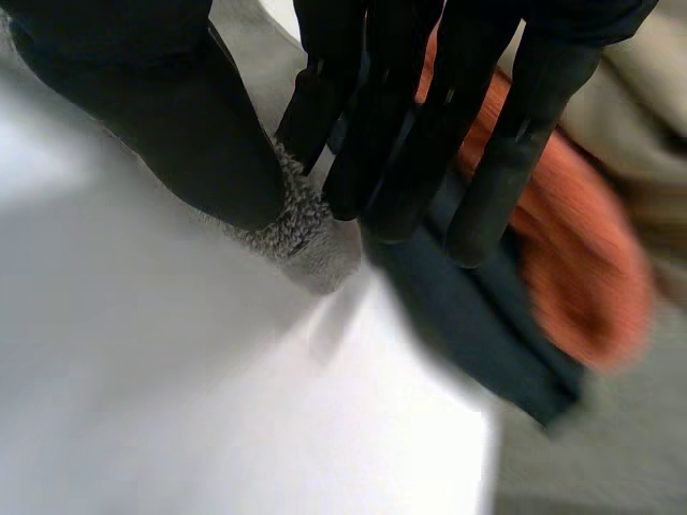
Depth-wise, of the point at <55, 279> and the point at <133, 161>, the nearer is the point at <55, 279>.
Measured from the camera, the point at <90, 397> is 12.2cm away.
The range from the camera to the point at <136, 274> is 14.5cm.
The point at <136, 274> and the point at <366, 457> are 12.2cm apart.
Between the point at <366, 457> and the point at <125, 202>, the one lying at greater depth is the point at <366, 457>.
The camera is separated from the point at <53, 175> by 13.8cm.
